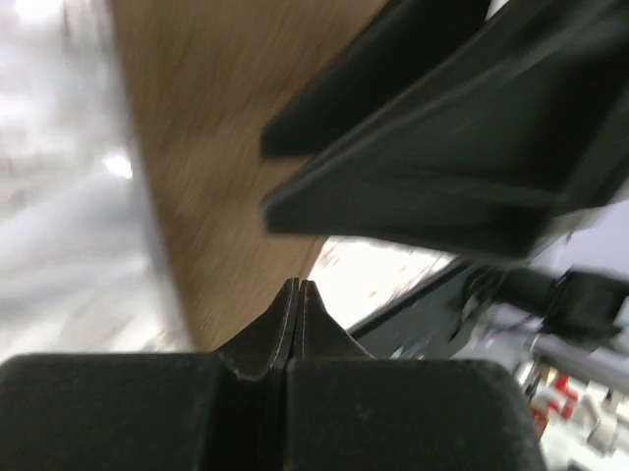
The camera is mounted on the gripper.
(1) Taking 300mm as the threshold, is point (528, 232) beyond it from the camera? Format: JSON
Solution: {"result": false}
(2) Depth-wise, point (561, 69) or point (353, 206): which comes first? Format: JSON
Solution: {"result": "point (561, 69)"}
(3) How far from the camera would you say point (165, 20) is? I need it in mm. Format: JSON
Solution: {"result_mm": 135}
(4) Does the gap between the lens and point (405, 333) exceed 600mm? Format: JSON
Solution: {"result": false}
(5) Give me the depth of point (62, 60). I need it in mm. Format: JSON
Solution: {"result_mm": 122}
